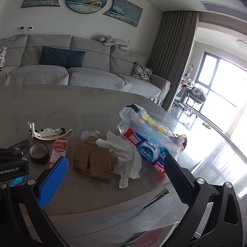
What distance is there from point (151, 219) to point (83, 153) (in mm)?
612

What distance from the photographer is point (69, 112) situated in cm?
39.5

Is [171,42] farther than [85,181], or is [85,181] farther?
[171,42]

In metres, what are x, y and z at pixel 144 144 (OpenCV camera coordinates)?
(0.061, 0.059, 0.321)

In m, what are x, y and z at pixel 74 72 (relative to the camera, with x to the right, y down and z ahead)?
(-0.547, -0.582, 1.156)

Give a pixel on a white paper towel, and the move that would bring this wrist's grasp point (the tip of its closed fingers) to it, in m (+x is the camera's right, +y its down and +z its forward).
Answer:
[127,157], offset (0.016, 0.039, 0.126)

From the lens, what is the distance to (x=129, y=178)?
0.244 m

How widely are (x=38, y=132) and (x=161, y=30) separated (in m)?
3.088

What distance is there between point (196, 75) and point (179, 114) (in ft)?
6.507

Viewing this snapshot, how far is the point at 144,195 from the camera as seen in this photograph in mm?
225

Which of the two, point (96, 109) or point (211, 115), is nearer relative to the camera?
point (96, 109)

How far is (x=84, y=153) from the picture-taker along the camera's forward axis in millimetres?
217

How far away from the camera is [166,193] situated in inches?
17.24

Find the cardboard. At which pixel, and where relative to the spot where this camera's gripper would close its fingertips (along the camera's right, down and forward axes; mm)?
(95,159), offset (-46, 31, 82)

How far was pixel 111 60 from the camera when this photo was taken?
1852 mm

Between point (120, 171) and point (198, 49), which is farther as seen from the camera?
point (198, 49)

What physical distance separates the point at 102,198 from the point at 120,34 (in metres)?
2.537

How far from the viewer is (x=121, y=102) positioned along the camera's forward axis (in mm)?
634

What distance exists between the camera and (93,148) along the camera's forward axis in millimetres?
226
